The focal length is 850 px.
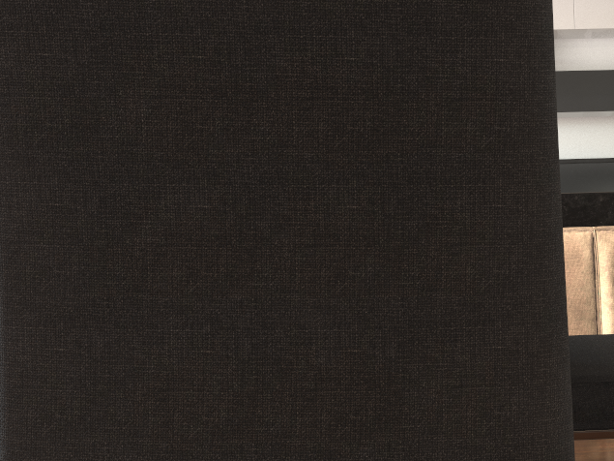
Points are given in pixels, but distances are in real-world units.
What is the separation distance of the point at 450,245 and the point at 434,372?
9 cm

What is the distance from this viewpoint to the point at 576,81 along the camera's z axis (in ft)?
20.5

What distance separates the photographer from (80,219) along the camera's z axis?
1.93 ft

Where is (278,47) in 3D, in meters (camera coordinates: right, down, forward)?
(-0.02, -0.12, 0.55)

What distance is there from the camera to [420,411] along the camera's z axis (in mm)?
573

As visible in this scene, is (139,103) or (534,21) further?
(139,103)

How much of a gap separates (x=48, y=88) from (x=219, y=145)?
112 mm

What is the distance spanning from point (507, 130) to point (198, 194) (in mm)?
205

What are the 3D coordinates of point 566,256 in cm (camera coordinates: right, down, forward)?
(94, 10, 302)

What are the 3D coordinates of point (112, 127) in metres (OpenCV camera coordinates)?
(-0.12, -0.07, 0.57)

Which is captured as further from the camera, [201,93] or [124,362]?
[124,362]

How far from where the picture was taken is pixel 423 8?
0.53m

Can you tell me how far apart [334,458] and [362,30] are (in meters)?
0.28

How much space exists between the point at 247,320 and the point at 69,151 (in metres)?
0.16

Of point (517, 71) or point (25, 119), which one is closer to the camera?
point (517, 71)

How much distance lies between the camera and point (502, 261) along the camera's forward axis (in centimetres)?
56

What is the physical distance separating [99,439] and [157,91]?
233 millimetres

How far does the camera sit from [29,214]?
0.60m

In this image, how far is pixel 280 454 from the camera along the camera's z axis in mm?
586

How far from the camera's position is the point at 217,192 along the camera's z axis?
0.57 metres

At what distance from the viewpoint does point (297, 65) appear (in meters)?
0.55
